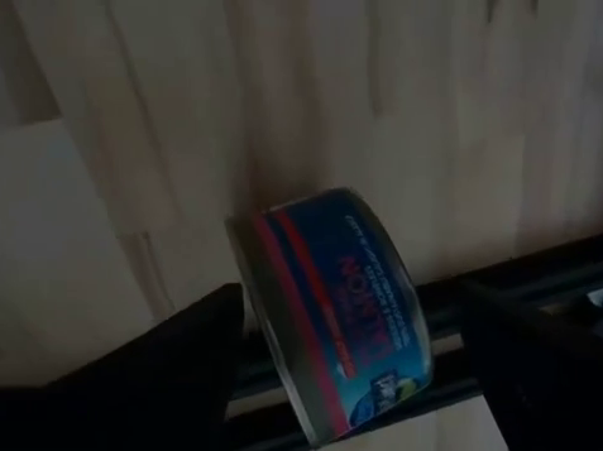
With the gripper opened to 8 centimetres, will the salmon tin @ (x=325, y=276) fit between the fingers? Yes.
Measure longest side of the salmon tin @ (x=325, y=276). 6.9 centimetres.
